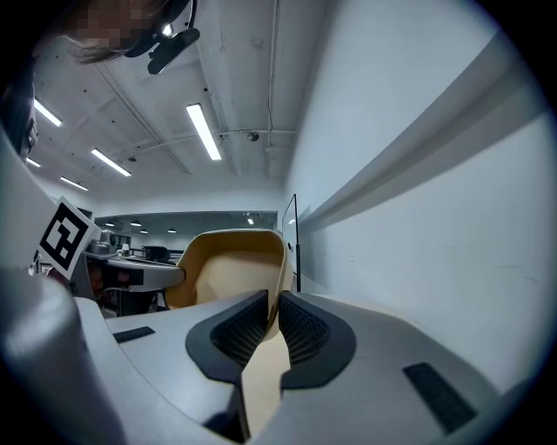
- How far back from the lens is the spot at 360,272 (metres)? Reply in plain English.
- The depth is 0.79 m.
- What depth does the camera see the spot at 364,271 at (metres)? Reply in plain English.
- Somewhere near 0.76 m.
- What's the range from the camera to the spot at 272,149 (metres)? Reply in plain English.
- Its depth is about 2.43 m.
